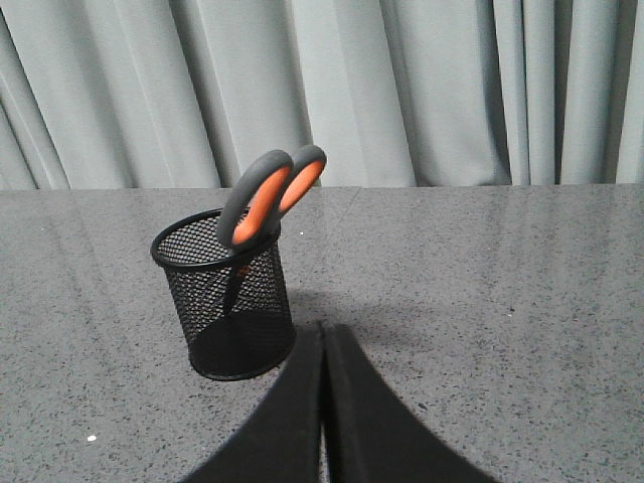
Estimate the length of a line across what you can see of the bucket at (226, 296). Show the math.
Actual size ≈ 12.6 cm
Opposite edges: (204, 213), (262, 373)
Apparent size = √((262 - 204)² + (373 - 213)²) = 170 px
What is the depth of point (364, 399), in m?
0.080
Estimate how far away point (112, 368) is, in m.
0.375
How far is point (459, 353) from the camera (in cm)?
34.1
